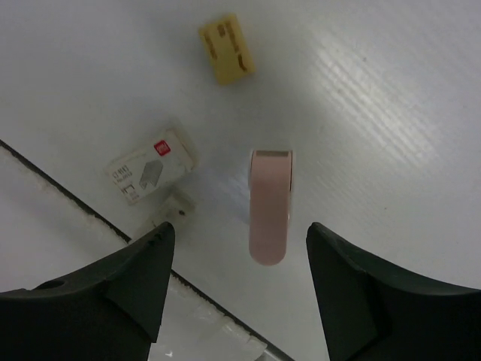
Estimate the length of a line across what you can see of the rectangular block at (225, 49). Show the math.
Actual size ~ 2.1 cm
Edges: (209, 56), (245, 42)
Size in the image = sqrt((245 - 209)**2 + (56 - 42)**2) = 39 px
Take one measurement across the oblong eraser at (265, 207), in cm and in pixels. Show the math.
Actual size ~ 2.2 cm
Edges: (249, 207), (289, 208)
Size in the image = sqrt((289 - 249)**2 + (208 - 207)**2) = 40 px
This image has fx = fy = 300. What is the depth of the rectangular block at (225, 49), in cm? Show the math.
Distance from the camera = focal length * actual size / size in the image = 300 * 2.1 / 39 = 16.2 cm
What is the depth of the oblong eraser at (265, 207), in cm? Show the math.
Distance from the camera = focal length * actual size / size in the image = 300 * 2.2 / 40 = 16.5 cm
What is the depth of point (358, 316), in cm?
8.2
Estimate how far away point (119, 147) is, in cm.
19.7
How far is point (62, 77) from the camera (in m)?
0.19
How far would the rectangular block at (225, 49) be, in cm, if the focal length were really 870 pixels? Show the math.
Distance from the camera = focal length * actual size / size in the image = 870 * 2.1 / 39 = 46.8 cm
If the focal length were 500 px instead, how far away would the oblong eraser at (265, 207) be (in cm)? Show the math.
Distance from the camera = focal length * actual size / size in the image = 500 * 2.2 / 40 = 27.5 cm
